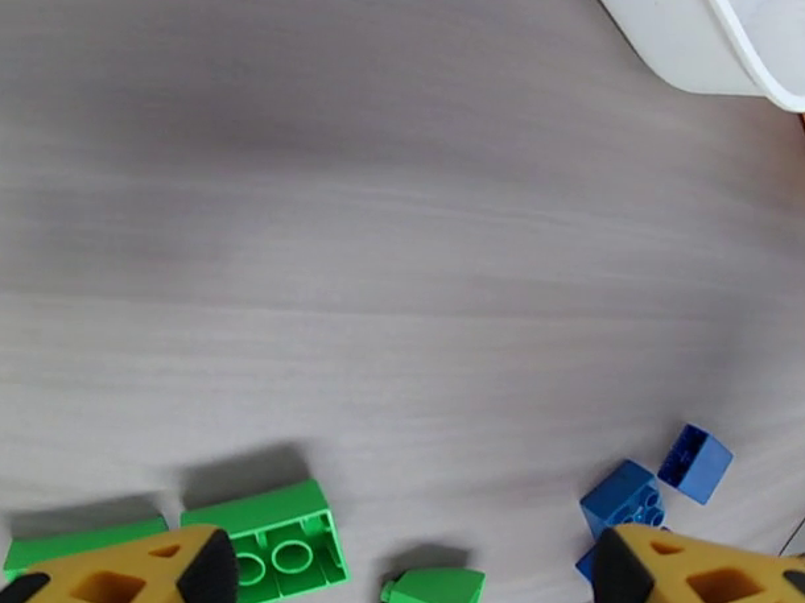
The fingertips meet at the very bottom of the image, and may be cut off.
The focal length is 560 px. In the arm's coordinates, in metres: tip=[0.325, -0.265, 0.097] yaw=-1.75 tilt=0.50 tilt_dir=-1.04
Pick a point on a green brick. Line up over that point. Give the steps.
Green brick: at (283, 531)
Where the gripper would land: (296, 409)
Error right in the picture ~ -0.011 m
Error up in the picture ~ -0.036 m
Picture right, in the arm's axes = (cos(yaw), sin(yaw)) = (cos(-1.75), sin(-1.75)) = (-0.178, -0.984)
Picture up, in the arm's axes = (-sin(yaw), cos(yaw)) = (0.984, -0.178)
Move = error right * picture right + error up * picture up = -0.011 * (-0.178, -0.984) + (-0.036) * (0.984, -0.178) = (-0.033, 0.017) m
Goal = tip + move = (0.325, -0.265) + (-0.033, 0.017) = (0.292, -0.248) m
Distance to move = sqrt((-0.033)**2 + 0.017**2) = 0.037 m
Lined up before moving (within 0.02 m)? 0.037 >= 0.02, so no
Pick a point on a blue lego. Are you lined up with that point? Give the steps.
Blue lego: at (697, 462)
Where the gripper would land: (296, 409)
Error right in the picture ~ 0.187 m
Error up in the picture ~ -0.054 m
Picture right, in the arm's axes = (cos(yaw), sin(yaw)) = (cos(-1.75), sin(-1.75)) = (-0.178, -0.984)
Picture up, in the arm's axes = (-sin(yaw), cos(yaw)) = (0.984, -0.178)
Move = error right * picture right + error up * picture up = 0.187 * (-0.178, -0.984) + (-0.054) * (0.984, -0.178) = (-0.086, -0.174) m
Goal = tip + move = (0.325, -0.265) + (-0.086, -0.174) = (0.239, -0.439) m
Distance to move = sqrt((-0.086)**2 + (-0.174)**2) = 0.194 m
Lined up (within 0.02 m)? 0.194 >= 0.02, so no
